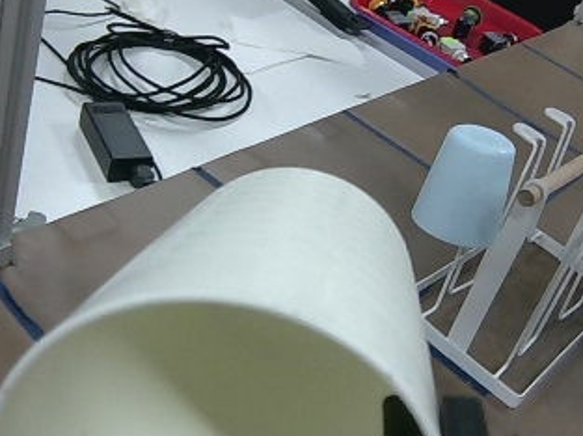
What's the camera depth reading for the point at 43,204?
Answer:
33.6 inches
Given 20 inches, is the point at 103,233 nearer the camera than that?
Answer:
no
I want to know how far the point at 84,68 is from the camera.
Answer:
41.0 inches
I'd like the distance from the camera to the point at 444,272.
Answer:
31.5 inches
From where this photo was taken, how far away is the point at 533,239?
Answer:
35.1 inches
